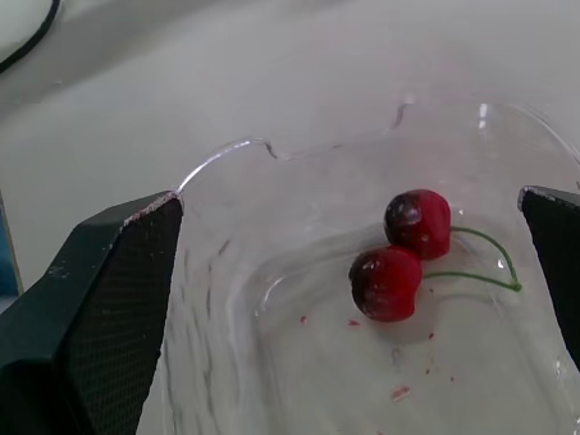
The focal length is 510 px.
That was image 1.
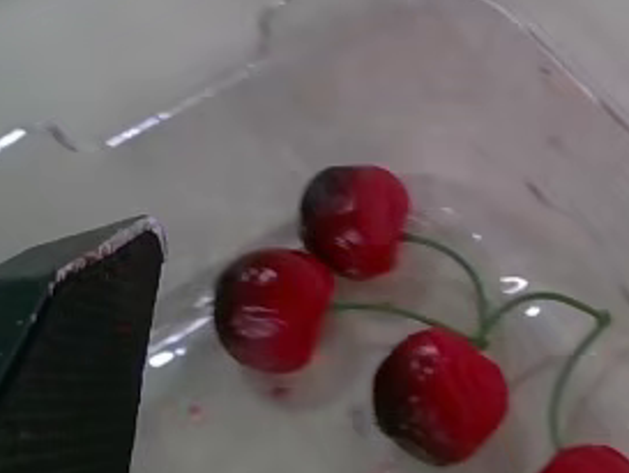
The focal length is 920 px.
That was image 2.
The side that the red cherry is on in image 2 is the right.
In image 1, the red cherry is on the right.
